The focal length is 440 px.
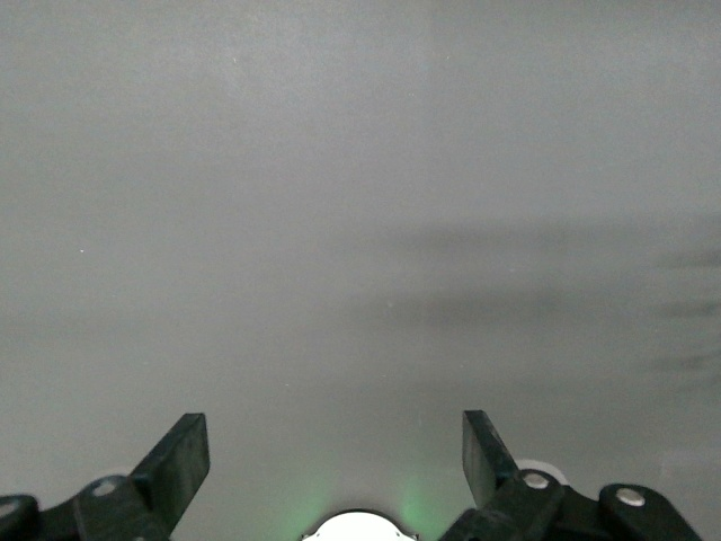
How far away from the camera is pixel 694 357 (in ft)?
1.879

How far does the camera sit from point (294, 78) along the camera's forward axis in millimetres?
473

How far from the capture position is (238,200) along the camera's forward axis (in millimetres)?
517

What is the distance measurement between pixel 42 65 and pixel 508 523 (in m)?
0.611

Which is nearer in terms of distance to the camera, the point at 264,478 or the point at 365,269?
the point at 365,269

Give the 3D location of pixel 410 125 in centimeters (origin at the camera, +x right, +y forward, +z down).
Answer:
(5.2, 48.7, -16.7)

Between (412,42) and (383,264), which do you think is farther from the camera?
(383,264)

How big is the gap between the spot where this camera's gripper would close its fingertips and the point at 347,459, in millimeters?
515

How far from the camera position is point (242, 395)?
0.604 m

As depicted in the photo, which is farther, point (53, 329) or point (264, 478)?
point (264, 478)

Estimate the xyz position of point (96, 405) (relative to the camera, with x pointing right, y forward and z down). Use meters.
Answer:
(-0.380, 0.614, 0.184)

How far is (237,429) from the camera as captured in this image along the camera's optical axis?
62.4 cm

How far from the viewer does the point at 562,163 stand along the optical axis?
19.57 inches

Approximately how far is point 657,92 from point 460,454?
0.517 meters

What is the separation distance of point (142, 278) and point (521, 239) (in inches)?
18.66

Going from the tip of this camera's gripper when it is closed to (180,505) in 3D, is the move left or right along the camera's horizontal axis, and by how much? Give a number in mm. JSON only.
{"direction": "left", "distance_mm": 44}

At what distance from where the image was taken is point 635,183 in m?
0.502

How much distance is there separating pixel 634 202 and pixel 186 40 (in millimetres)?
537

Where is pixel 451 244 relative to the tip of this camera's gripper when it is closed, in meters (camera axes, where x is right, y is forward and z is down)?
(0.116, 0.365, -0.100)

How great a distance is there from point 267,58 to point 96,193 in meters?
0.260

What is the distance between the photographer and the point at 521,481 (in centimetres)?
10.5

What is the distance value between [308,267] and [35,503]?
44.5 centimetres

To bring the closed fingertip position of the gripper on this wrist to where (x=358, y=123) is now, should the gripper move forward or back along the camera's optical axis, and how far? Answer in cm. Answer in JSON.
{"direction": "forward", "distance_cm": 32.3}

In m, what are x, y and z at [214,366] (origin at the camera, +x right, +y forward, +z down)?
(-0.203, 0.591, 0.124)

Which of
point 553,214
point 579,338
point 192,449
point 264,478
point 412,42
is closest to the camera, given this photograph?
point 192,449

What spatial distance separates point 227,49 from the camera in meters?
0.465

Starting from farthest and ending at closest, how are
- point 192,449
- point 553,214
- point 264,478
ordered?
point 264,478
point 553,214
point 192,449
